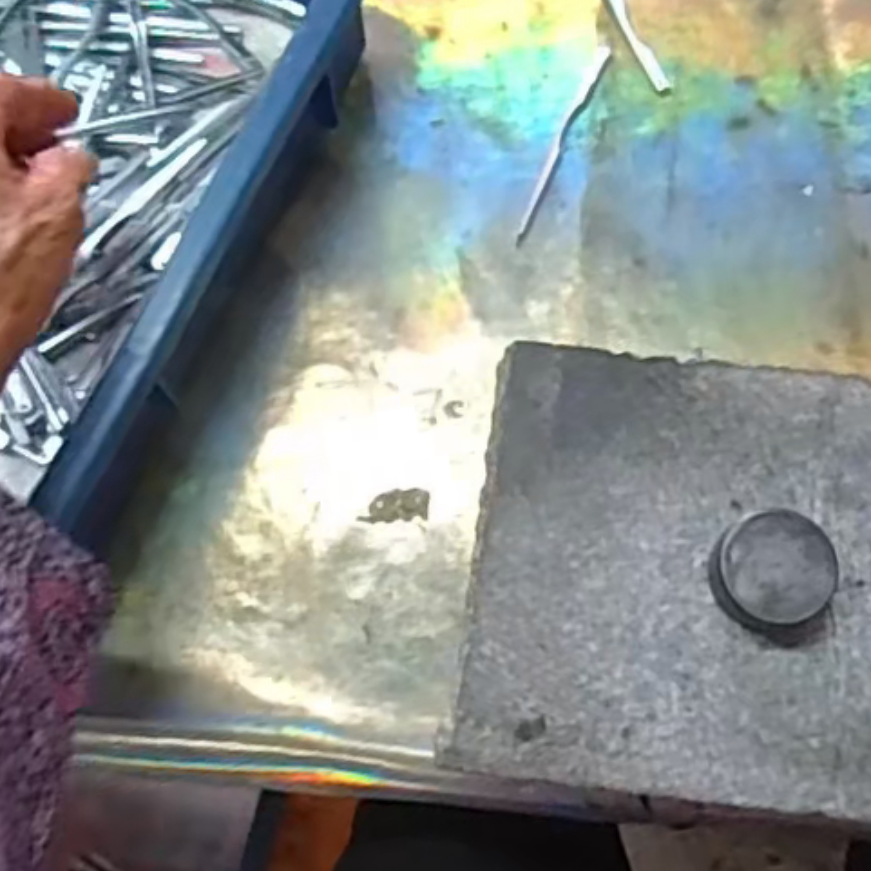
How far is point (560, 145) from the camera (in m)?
0.46
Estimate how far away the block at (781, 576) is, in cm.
33.9
